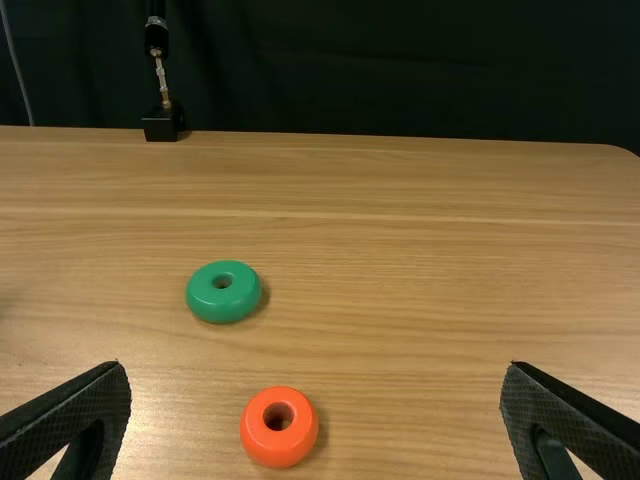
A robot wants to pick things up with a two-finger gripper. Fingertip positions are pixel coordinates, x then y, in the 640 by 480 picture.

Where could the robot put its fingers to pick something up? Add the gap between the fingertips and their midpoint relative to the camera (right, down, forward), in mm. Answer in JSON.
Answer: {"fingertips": [[173, 307], [274, 288]], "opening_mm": 79, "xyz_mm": [-70, 45, 309]}

